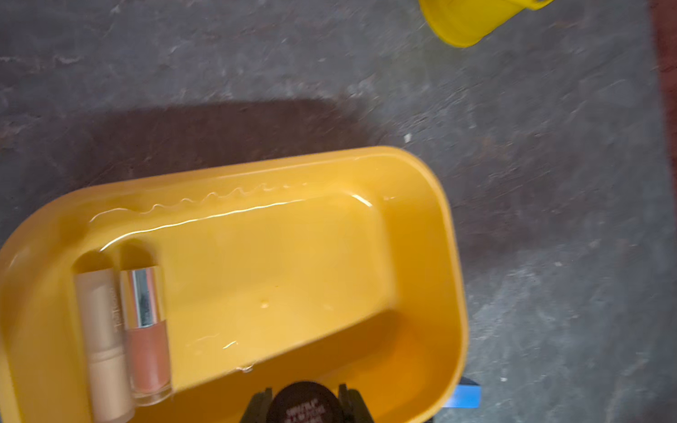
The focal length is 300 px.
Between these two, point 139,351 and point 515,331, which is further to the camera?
point 515,331

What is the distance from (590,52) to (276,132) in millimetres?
425

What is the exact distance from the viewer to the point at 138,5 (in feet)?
0.647

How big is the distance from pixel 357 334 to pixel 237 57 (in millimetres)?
219

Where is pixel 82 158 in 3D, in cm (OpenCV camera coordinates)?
(-15.8, -3.1, 17.4)

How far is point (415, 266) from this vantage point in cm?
24.0

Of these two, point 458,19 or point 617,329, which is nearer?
point 458,19

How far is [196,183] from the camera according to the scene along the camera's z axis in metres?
0.144

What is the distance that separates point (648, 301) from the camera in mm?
455

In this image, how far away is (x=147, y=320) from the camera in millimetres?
163

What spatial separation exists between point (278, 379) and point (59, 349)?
0.134 m

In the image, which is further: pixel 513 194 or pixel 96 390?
pixel 513 194

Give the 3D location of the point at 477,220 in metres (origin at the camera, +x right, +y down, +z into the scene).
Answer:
(0.136, 0.009, 0.322)

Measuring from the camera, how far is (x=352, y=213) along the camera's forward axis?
25.2 cm

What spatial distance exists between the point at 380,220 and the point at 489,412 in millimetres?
221

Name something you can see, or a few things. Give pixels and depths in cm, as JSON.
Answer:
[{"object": "silver cap", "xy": [143, 295], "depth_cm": 16.3}, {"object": "beige matte lipstick tube", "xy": [105, 344], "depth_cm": 15.4}]

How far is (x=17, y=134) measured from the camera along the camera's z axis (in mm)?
161

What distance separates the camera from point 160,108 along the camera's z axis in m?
0.197
